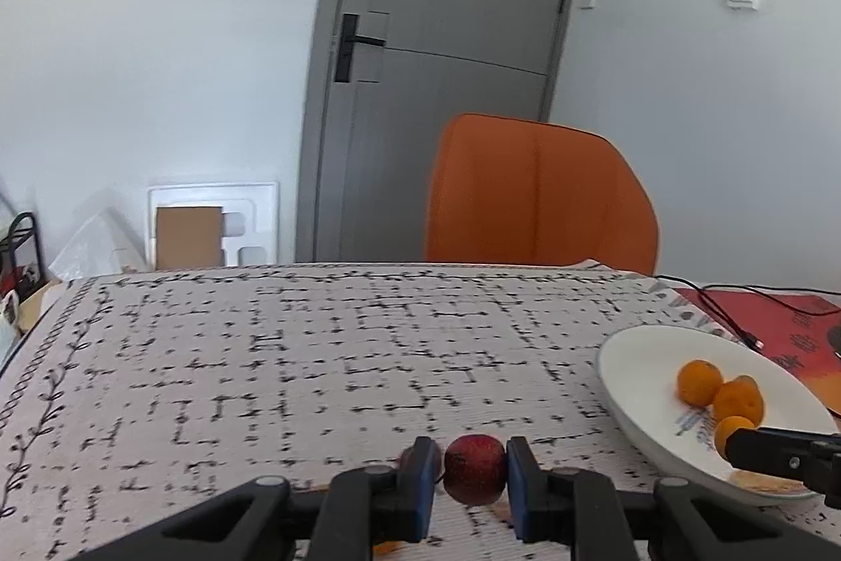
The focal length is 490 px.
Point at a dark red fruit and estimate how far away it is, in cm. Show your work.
Position in the image: (476, 461)
Edge pixels: (475, 434), (475, 505)
Size in the image = 505 - 434 = 71 px
Actual size ≈ 2.1 cm
Depth = focal length · actual size / size in the image = 490 · 2.1 / 71 = 14.5 cm
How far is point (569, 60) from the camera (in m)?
1.572
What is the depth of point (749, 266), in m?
0.990
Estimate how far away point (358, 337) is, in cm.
37.2
